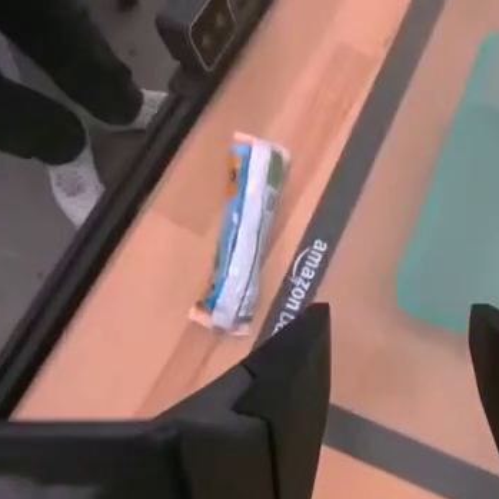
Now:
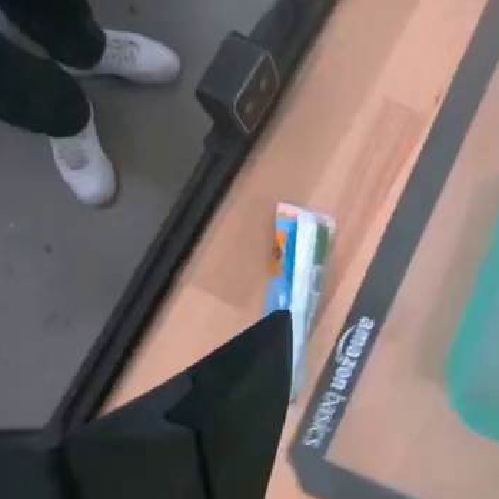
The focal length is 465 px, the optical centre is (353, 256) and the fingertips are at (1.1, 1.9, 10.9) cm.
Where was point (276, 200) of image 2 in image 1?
[233, 131]
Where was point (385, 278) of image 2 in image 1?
[337, 203]
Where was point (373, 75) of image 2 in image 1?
[327, 25]
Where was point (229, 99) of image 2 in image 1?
[184, 21]
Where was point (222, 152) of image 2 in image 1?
[184, 92]
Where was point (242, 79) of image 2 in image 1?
[197, 9]
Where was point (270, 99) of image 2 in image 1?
[229, 43]
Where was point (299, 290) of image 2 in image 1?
[252, 208]
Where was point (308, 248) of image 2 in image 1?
[261, 170]
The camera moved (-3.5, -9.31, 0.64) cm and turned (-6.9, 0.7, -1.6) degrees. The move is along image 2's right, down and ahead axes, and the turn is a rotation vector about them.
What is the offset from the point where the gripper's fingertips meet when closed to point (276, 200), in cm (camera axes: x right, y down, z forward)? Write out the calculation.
Match in image 1: (233, 131)
Lens distortion: small
Corrected for the turn = (233, 131) rotated by (6.9, -0.7, 1.6) degrees = (226, 65)
Parallax in y = 65 − 200 = -135 px
Pixels from centre = 65 − 256 = -191 px
Depth = (focal length × move down − pixels from centre × move ahead) / parallax = (465 × (-9.31) − (-191) × 0.64) / (-135) = (-4329.15 − (-122.24)) / (-135) = -4206.91 / (-135) = 31.2 cm
Right of the camera = (x − centre x) × depth / focal length = (276 − 353) × 31.2 / 465 = -5.2 cm
Down from the camera = (y − centre y) × depth / focal length = (200 − 256) × 31.2 / 465 = -3.8 cm
From the fingertips = (right, down, depth) − fingertips = (-5.2, -3.8, 31.2) − (1.1, 1.9, 10.9) = (-6.3, -5.7, 20.3) cm
Between the fingers? no
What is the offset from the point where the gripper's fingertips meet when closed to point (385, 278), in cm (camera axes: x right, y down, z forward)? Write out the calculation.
Match in image 1: (337, 203)
Lens distortion: small
Corrected for the turn = (337, 203) rotated by (6.9, -0.7, 1.6) degrees = (333, 145)
Parallax in y = 145 − 278 = -133 px
Pixels from centre = 145 − 256 = -111 px
Depth = (focal length × move down − pixels from centre × move ahead) / parallax = (465 × (-9.31) − (-111) × 0.64) / (-133) = (-4329.15 − (-71.04)) / (-133) = -4258.11 / (-133) = 32.0 cm
Right of the camera = (x − centre x) × depth / focal length = (385 − 353) × 32.0 / 465 = 2.2 cm
Down from the camera = (y − centre y) × depth / focal length = (278 − 256) × 32.0 / 465 = 1.5 cm
From the fingertips = (right, down, depth) − fingertips = (2.2, 1.5, 32.0) − (1.1, 1.9, 10.9) = (1.1, -0.4, 21.1) cm
Between the fingers? no
